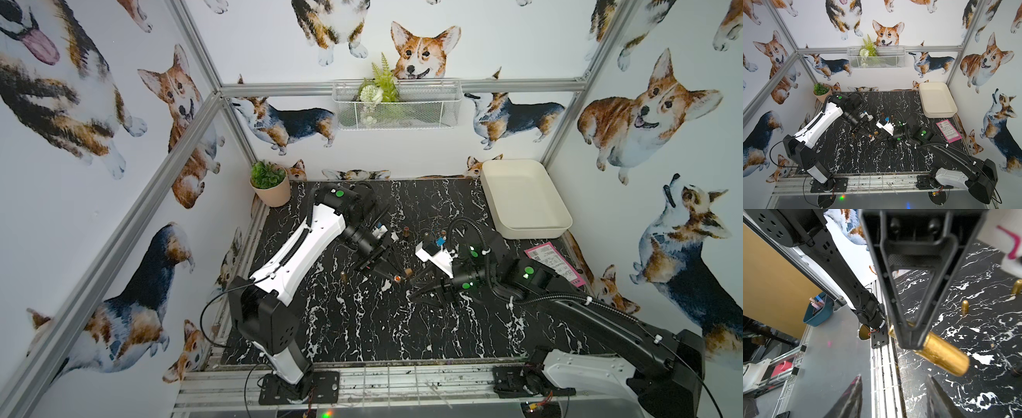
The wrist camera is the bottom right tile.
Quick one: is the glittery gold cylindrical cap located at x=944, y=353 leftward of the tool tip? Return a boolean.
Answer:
False
